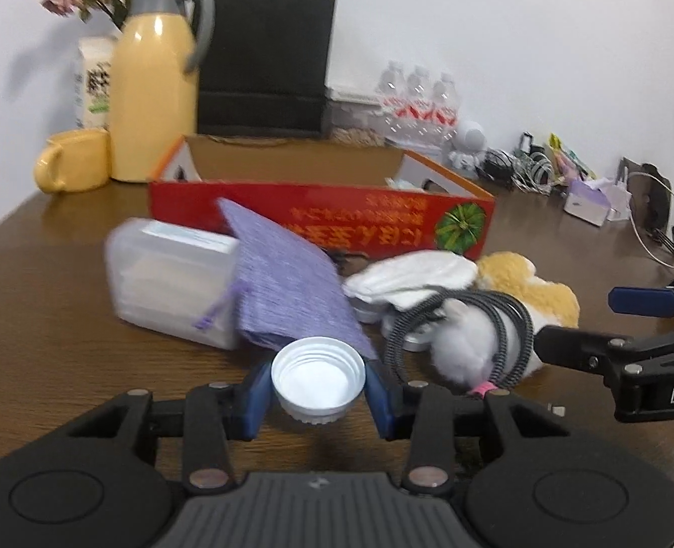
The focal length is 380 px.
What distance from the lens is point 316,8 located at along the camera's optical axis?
53.7 centimetres

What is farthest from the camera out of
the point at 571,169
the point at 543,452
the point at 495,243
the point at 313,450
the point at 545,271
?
the point at 571,169

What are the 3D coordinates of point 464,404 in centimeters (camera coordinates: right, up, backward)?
(3.6, -3.7, -9.7)

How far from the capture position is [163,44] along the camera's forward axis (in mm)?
403

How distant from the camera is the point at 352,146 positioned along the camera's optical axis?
520 millimetres

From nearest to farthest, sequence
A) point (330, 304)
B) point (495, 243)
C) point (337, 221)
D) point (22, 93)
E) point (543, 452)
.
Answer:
point (543, 452) < point (330, 304) < point (337, 221) < point (495, 243) < point (22, 93)

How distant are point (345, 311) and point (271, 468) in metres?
0.114

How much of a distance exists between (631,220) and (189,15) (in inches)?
47.02

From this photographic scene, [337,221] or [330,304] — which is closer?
[330,304]

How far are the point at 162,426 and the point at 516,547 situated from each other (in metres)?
0.090

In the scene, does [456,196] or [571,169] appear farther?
[571,169]

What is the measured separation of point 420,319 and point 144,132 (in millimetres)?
451

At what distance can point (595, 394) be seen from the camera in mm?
221

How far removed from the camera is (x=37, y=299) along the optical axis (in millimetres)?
225

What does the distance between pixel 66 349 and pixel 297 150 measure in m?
0.401

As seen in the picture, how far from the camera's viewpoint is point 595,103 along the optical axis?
0.855 metres

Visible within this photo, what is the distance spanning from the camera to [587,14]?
70.8 cm

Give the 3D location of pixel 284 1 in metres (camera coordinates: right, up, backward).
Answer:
(-0.087, 0.478, -0.526)

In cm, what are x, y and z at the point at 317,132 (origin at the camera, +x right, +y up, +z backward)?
(-3.4, 25.9, -65.2)

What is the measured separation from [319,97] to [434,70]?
0.322m

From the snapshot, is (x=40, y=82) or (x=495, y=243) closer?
(x=495, y=243)

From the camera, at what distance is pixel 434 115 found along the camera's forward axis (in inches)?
29.48

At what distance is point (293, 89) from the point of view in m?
0.606
